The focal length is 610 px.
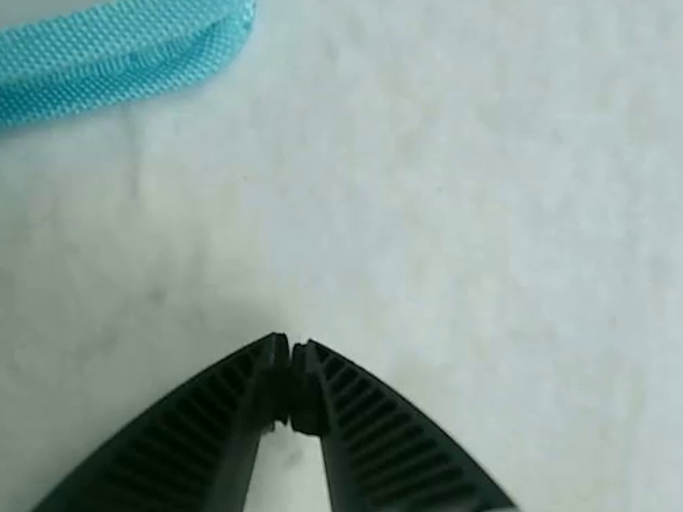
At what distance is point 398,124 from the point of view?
0.167 metres

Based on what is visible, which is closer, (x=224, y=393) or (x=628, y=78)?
(x=224, y=393)

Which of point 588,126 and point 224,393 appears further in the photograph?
point 588,126

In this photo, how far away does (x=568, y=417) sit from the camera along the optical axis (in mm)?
167

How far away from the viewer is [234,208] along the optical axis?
15.6cm

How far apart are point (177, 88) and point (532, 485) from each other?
0.139 meters

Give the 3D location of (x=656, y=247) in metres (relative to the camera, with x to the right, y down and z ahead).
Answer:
(0.089, -0.002, 0.177)

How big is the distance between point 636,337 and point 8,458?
0.539 feet

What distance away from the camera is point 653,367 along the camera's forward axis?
0.173m

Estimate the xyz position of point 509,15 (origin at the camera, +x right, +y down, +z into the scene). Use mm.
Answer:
(47, -68, 176)

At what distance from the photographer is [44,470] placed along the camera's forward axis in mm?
141

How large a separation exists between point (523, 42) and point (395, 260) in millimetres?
73

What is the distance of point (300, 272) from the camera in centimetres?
15.8

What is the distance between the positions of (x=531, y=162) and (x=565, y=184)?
1.1 centimetres

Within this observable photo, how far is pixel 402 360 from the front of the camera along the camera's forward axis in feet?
0.524

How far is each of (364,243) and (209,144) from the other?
4.8cm

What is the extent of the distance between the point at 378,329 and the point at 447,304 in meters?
0.020

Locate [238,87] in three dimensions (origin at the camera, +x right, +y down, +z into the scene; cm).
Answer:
(-2.7, -4.4, 16.0)

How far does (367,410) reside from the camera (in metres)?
0.106

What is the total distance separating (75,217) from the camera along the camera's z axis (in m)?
0.149
